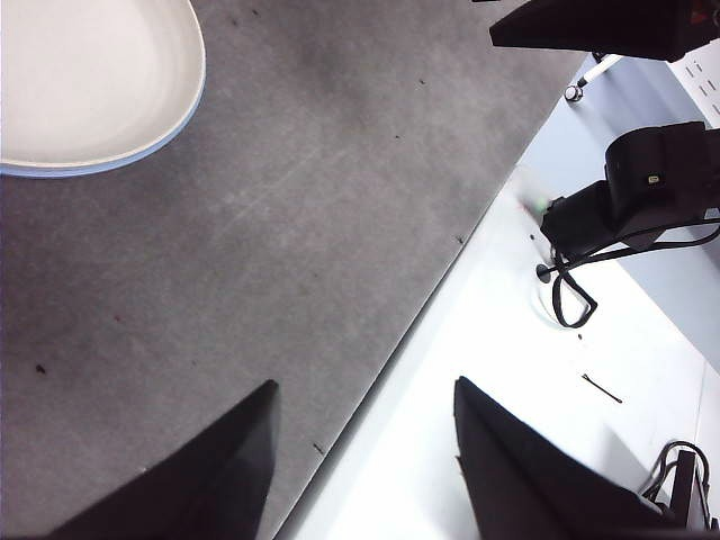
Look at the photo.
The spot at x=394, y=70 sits 18.5 in from the camera.
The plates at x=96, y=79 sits 11.8 in from the camera.
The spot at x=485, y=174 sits 19.6 in from the camera.
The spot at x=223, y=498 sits 3.4 in from the camera.
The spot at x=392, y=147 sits 17.3 in from the camera.
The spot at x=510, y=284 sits 18.2 in from the camera.
